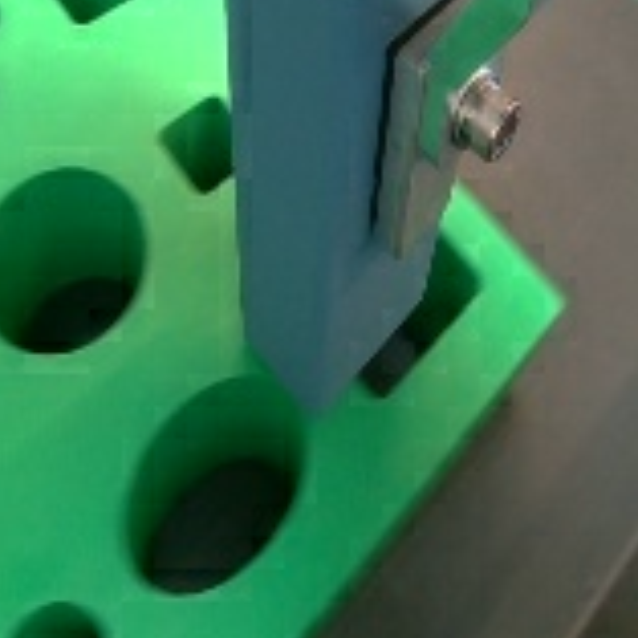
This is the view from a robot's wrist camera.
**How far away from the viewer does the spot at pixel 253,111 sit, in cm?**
13.7 centimeters

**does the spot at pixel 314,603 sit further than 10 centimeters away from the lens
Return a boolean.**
true

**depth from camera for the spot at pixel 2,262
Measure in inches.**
8.2 inches

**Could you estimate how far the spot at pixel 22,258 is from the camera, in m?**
0.217 meters

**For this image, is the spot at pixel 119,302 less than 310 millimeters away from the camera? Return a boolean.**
true

